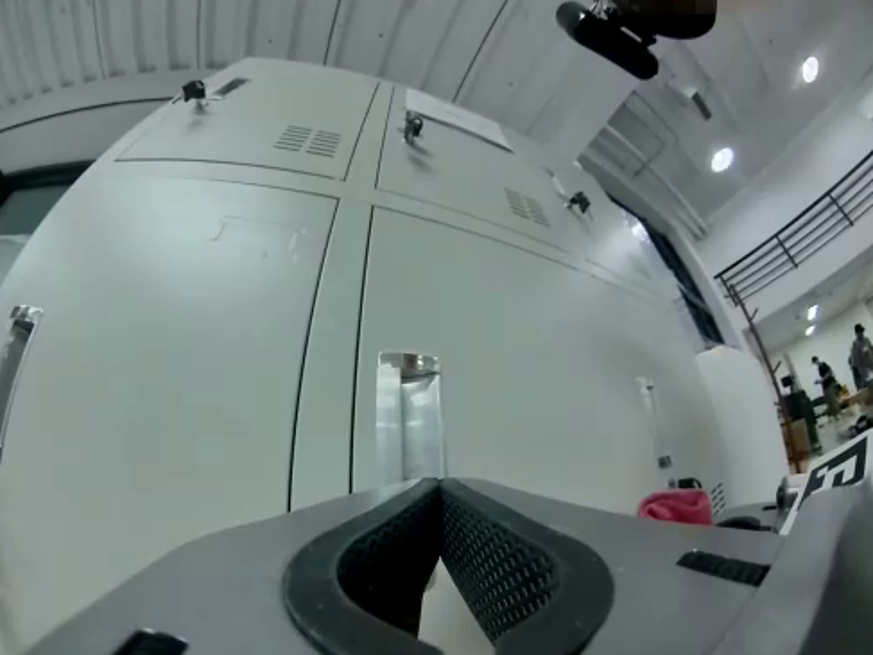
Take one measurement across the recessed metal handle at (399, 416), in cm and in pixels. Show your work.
Actual size ≈ 4.1 cm
Endpoints: (376, 418), (442, 415)
Apparent size = sqrt((442 - 376)^2 + (418 - 415)^2) = 66 px
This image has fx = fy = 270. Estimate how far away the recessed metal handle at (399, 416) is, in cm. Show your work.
Distance = focal length * actual size / apparent size = 270 * 4.1 / 66 = 16.8 cm
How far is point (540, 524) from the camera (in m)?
0.068
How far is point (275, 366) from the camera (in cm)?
14.2
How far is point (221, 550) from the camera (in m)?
0.050
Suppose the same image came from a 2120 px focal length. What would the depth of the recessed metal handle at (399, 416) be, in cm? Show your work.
Distance = focal length * actual size / apparent size = 2120 * 4.1 / 66 = 131.7 cm
